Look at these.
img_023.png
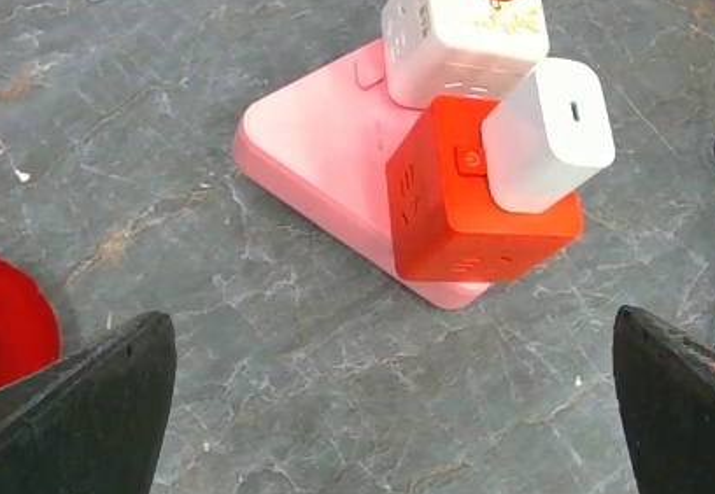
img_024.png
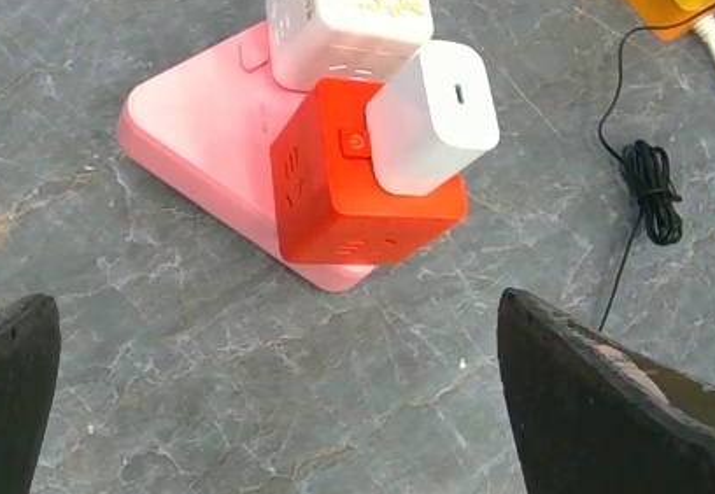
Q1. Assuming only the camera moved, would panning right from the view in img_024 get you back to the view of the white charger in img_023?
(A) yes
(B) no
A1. (B)

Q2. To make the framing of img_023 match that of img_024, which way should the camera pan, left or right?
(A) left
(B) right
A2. (B)

